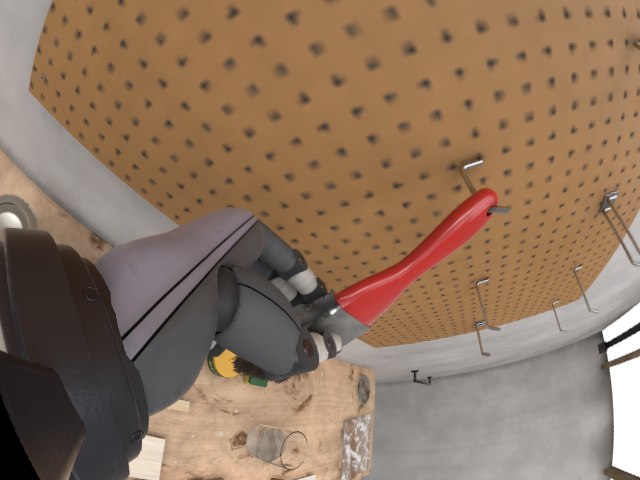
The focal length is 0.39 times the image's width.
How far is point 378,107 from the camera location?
149 mm

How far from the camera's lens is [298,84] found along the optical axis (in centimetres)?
14.1

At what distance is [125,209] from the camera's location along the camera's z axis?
290 mm

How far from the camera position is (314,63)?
0.128 metres

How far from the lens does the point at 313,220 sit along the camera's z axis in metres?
0.249

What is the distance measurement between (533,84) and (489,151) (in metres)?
0.068

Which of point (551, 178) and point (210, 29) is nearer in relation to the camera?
point (210, 29)

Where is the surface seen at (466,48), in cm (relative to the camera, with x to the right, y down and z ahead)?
(9.0, -11.7, 10.4)

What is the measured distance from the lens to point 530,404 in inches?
45.45

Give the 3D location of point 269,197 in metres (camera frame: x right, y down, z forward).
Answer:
(-0.047, -0.039, 0.228)

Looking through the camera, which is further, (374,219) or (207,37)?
(374,219)

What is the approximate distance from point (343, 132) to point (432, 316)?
0.418m

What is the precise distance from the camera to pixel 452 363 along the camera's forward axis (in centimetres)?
112.7

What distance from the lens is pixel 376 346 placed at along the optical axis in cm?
66.8

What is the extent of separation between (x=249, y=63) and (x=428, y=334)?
63.6cm

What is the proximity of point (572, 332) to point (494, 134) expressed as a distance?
154.9 cm

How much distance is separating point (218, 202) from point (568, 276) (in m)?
0.584

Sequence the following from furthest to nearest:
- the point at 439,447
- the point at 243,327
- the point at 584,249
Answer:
the point at 439,447, the point at 584,249, the point at 243,327

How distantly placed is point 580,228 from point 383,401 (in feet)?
7.321

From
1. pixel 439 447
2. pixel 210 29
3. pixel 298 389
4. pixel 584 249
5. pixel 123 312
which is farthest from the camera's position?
pixel 439 447

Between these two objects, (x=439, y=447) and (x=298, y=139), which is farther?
(x=439, y=447)

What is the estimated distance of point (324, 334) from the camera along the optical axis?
13.1 cm

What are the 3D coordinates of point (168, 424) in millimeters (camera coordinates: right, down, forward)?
(-313, 381, 353)
